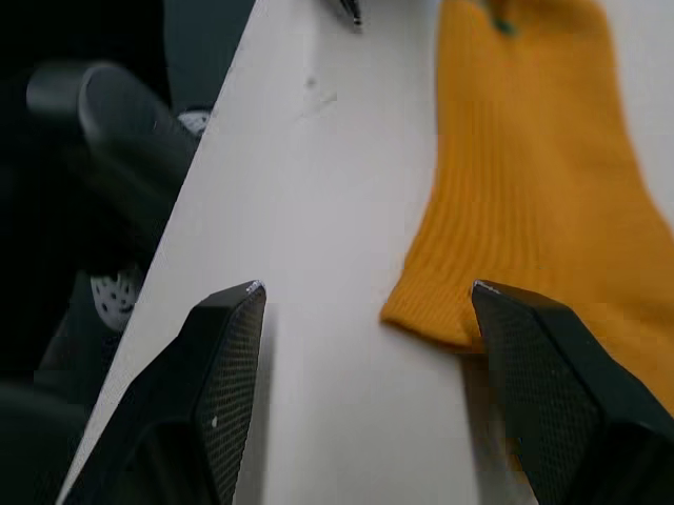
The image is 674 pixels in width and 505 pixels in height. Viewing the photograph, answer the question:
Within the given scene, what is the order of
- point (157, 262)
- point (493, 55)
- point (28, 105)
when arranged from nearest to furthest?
point (157, 262)
point (493, 55)
point (28, 105)

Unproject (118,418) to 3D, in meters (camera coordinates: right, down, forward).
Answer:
(-0.032, 0.025, 0.060)

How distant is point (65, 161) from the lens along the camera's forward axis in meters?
0.276

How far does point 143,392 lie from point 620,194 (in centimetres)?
15.5

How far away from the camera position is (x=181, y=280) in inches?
4.81

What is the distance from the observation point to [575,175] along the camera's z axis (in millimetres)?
148

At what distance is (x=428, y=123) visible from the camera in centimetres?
16.1

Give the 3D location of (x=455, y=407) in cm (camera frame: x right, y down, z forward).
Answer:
(3.1, 4.1, 10.6)

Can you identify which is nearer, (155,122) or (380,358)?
(380,358)

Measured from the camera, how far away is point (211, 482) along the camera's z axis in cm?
6.4

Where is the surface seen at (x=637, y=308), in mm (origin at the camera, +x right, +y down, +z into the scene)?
(85, 16, 115)

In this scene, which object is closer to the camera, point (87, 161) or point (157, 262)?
point (157, 262)

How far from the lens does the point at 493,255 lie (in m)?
0.125

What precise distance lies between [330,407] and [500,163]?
0.099 meters

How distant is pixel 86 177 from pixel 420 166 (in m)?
0.250

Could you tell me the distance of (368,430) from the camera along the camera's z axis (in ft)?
0.340

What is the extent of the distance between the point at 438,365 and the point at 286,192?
74mm

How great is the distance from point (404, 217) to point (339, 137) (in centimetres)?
4.2

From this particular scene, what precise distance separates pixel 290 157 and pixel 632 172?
12.3cm

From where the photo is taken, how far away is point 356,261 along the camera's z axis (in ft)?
0.413

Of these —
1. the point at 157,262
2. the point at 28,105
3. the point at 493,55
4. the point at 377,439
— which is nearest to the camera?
the point at 377,439

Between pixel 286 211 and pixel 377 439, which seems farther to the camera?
pixel 286 211

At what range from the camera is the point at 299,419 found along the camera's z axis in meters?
0.104
